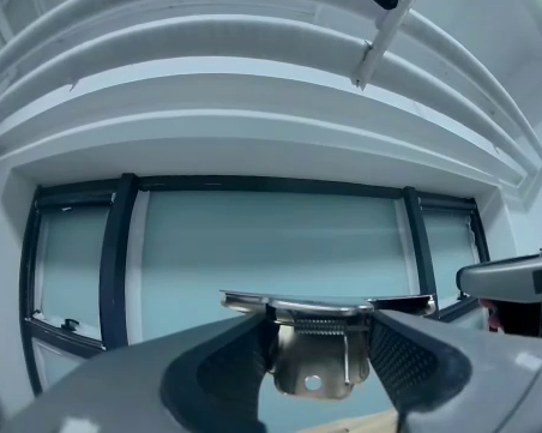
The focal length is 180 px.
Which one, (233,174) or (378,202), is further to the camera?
(378,202)

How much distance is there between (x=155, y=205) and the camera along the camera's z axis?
903 mm

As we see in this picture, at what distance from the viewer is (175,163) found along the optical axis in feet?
2.596

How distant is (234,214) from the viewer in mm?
910

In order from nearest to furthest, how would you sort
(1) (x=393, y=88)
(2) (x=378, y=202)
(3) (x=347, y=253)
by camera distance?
(1) (x=393, y=88), (3) (x=347, y=253), (2) (x=378, y=202)

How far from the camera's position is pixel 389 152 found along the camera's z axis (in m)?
0.685

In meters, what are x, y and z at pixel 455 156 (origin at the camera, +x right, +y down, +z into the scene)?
(1.190, -0.430, 0.780)

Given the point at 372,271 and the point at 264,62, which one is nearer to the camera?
the point at 264,62

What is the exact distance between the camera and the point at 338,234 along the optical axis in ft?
2.951

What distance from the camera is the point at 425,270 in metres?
0.753

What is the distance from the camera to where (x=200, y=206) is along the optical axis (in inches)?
36.01

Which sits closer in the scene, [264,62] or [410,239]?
[264,62]

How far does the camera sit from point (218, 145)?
68.4 centimetres

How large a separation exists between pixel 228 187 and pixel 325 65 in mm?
682

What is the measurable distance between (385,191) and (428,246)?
1.438 ft

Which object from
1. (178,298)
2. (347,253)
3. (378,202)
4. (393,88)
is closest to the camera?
(393,88)

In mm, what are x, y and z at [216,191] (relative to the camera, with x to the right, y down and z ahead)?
(-283, -129, 944)

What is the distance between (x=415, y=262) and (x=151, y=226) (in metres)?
1.460

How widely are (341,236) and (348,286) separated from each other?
26.1 centimetres

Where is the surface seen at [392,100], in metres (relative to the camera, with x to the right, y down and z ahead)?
(0.547, -0.574, 0.648)

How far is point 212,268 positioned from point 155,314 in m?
0.358

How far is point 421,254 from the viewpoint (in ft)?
2.592

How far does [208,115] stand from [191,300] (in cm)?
77.9
